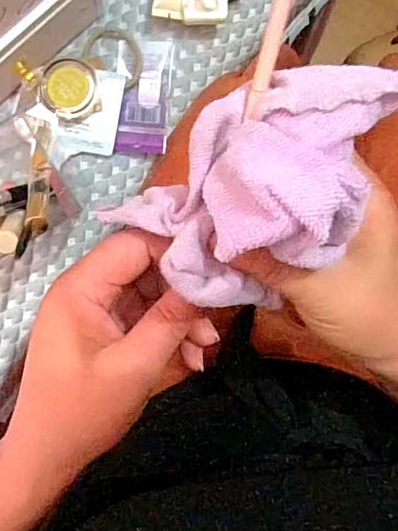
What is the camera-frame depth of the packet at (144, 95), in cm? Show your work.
Edges: (157, 41), (139, 156)
Real size parallel to the image plane ≈ 9.9 cm
Size in pixels = sqrt((157 - 139)^2 + (156 - 41)^2) = 116 px
Focal length ≈ 460 px
Distance = focal length * real size / size in pixels = 460 * 9.9 / 116 = 39.3 cm
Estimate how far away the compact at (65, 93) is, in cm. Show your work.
Edges: (68, 58), (68, 121)
Real size parallel to the image plane ≈ 5.2 cm
Size in pixels = 121 - 58 = 63 px
Distance = focal length * real size / size in pixels = 460 * 5.2 / 63 = 38.0 cm
